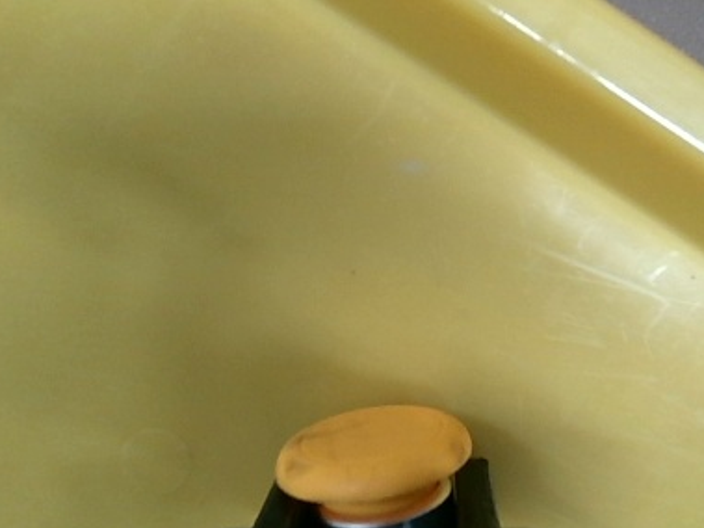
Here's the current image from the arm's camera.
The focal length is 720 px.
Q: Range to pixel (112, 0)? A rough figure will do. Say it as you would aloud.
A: Sixteen centimetres.
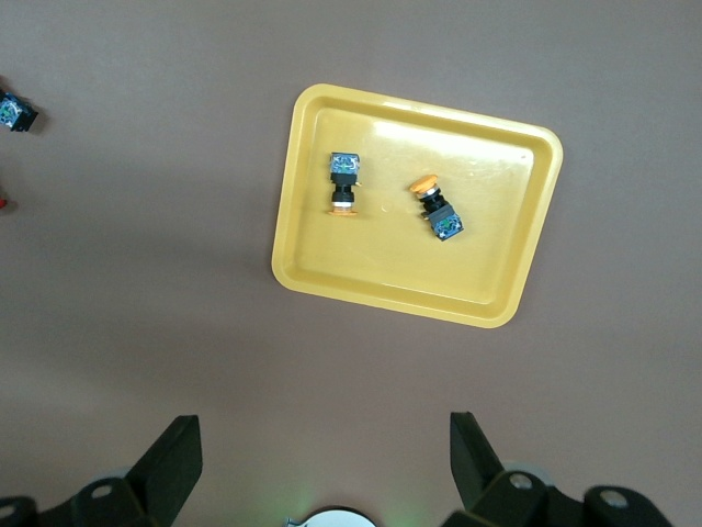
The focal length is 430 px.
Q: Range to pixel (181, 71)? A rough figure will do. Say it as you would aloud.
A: Fifty-four centimetres.
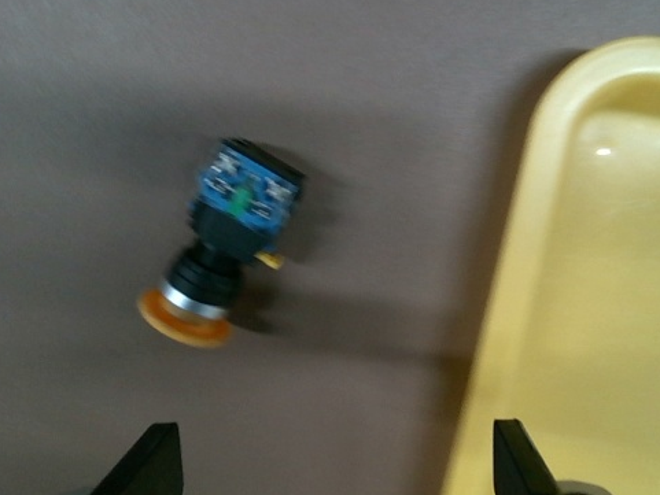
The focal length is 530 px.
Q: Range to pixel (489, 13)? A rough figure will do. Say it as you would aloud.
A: Twenty centimetres.
